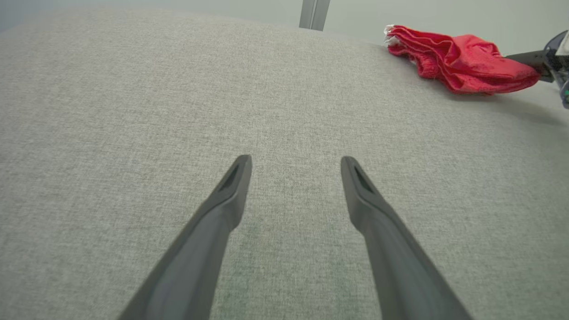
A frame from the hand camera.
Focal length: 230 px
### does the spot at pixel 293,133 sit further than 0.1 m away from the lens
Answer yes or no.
yes

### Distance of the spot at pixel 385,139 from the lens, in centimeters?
19.2

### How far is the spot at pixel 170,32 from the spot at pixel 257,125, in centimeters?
19.9

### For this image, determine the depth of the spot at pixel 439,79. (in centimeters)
27.2

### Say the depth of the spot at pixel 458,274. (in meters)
0.135

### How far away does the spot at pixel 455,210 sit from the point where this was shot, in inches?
6.3

